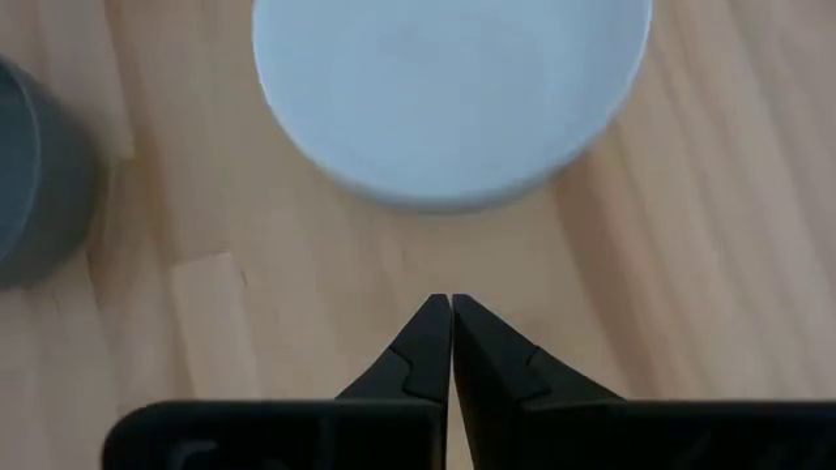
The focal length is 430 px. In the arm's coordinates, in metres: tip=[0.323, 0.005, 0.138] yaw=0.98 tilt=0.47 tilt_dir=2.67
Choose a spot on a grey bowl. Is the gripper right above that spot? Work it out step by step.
Grey bowl: pixel (47, 162)
Where the gripper would land: (447, 293)
Error right in the picture ≈ -0.209 m
Error up in the picture ≈ 0.068 m
Picture right, in the arm's axes = (cos(yaw), sin(yaw)) = (cos(0.98), sin(0.98)) = (0.557, 0.830)
Picture up, in the arm's axes = (-sin(yaw), cos(yaw)) = (-0.830, 0.557)
Move = error right · picture right + error up · picture up = -0.209 · (0.557, 0.830) + 0.068 · (-0.830, 0.557) = (-0.173, -0.136) m
Goal = tip + move = (0.323, 0.005) + (-0.173, -0.136) = (0.150, -0.131) m
Length of the move = √((-0.173)² + (-0.136)²) = 0.220 m
Lined up (within 0.02 m)? 0.220 ≥ 0.02, so no
